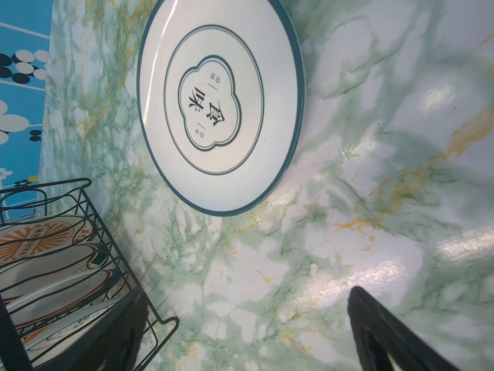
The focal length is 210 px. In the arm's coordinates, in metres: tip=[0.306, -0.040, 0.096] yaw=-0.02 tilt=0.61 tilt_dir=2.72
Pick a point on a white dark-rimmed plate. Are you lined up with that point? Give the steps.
White dark-rimmed plate: pixel (86, 317)
Spot straight below the gripper: (303, 224)
Offset right in the image ≈ -0.265 m
Offset up in the image ≈ -0.164 m
Image right, in the arm's axes = (cos(yaw), sin(yaw)) = (cos(-0.02), sin(-0.02)) = (1.000, -0.020)
Image up, in the arm's axes = (-sin(yaw), cos(yaw)) = (0.020, 1.000)
Move = offset right · image right + offset up · image up = -0.265 · (1.000, -0.020) + (-0.164) · (0.020, 1.000) = (-0.268, -0.159) m
Target = tip + move = (0.306, -0.040) + (-0.268, -0.159) = (0.038, -0.199) m
Distance to move = √((-0.268)² + (-0.159)²) = 0.312 m
Lined up (within 0.02 m)? 0.312 ≥ 0.02, so no
